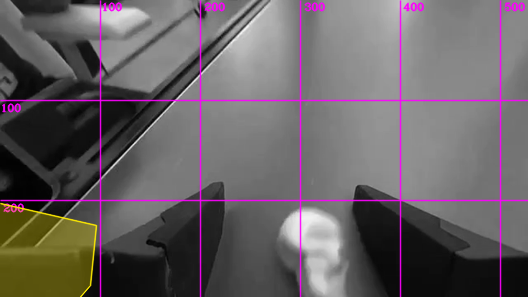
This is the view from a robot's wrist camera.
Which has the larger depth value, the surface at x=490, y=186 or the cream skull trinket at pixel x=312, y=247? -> surface at x=490, y=186
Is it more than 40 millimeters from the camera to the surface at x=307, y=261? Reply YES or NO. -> YES
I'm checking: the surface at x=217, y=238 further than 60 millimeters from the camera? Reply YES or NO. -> YES
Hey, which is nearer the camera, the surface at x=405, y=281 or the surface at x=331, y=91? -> surface at x=405, y=281
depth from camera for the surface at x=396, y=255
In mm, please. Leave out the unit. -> 77
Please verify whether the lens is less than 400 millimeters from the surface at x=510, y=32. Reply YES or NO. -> YES
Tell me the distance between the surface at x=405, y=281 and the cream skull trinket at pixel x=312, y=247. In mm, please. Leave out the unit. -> 27
